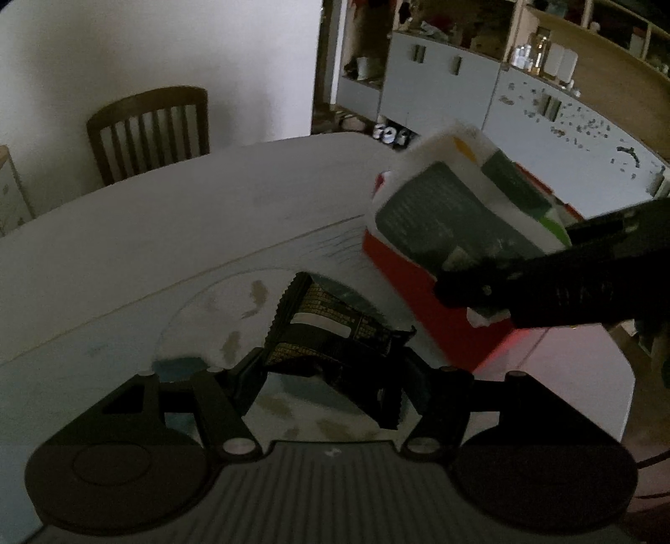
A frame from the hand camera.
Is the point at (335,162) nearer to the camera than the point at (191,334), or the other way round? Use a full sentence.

Out of the point at (191,334) and the point at (335,162), closest to the camera is the point at (191,334).

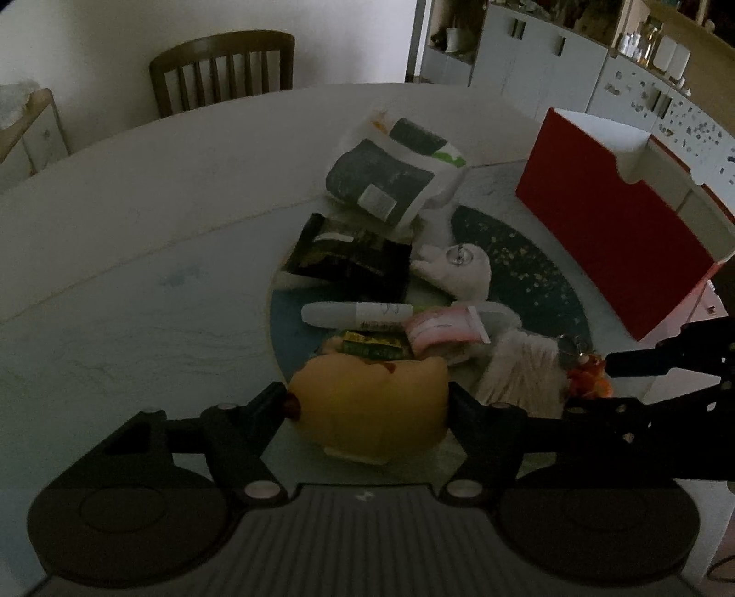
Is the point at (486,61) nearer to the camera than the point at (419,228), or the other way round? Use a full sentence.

Out of the point at (419,228) and the point at (486,61), closest to the camera is the point at (419,228).

